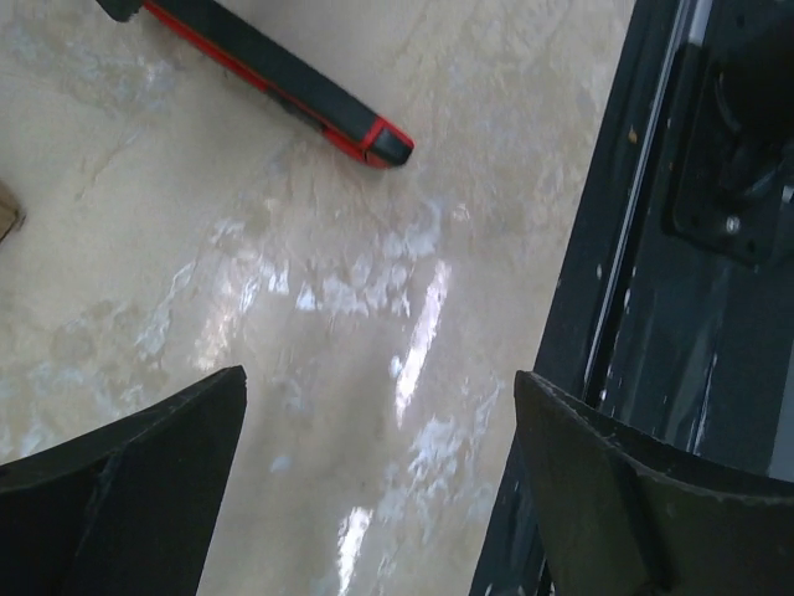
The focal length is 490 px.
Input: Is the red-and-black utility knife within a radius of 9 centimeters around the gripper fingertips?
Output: no
